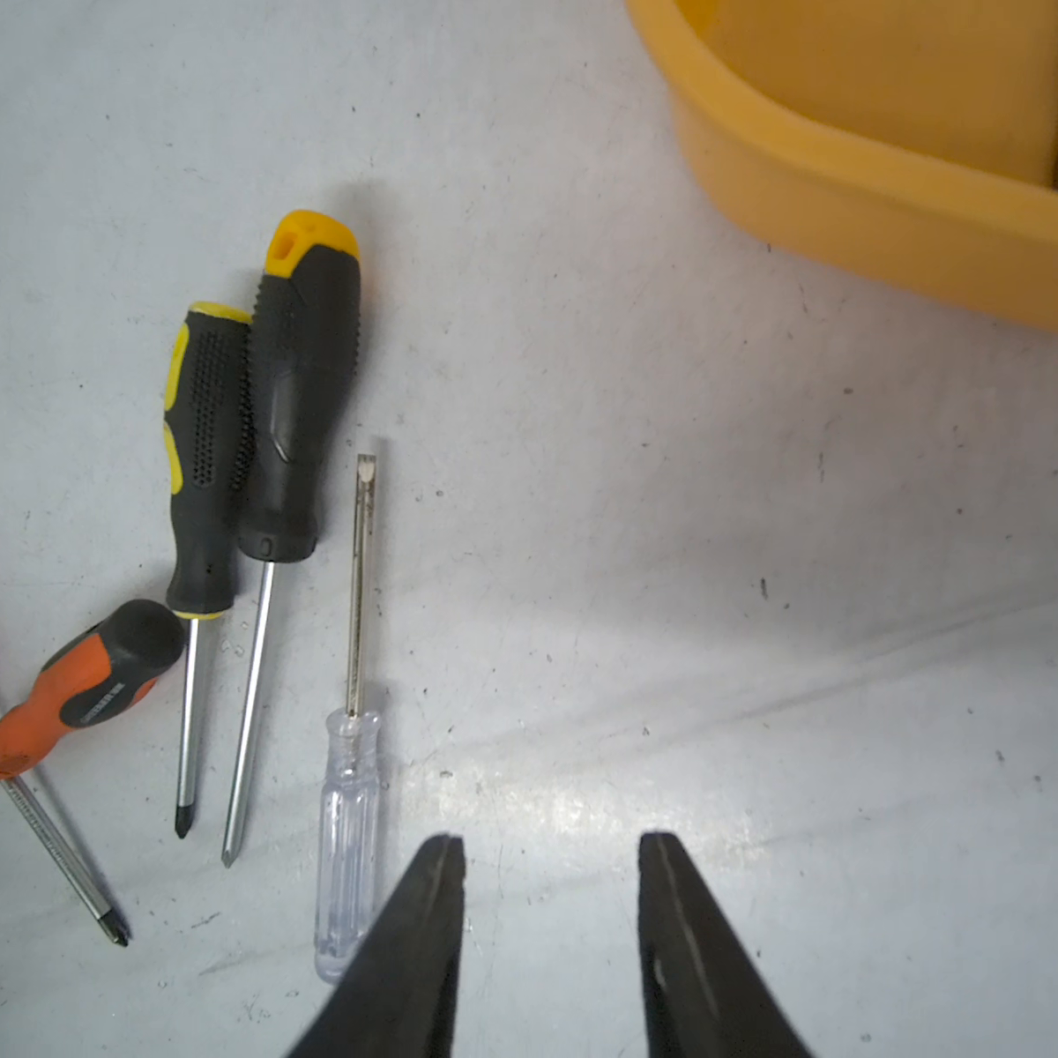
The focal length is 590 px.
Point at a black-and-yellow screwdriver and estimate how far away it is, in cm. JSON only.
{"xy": [305, 328], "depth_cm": 15.1}
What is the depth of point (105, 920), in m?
0.20
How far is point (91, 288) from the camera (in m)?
0.19
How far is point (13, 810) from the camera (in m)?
0.21
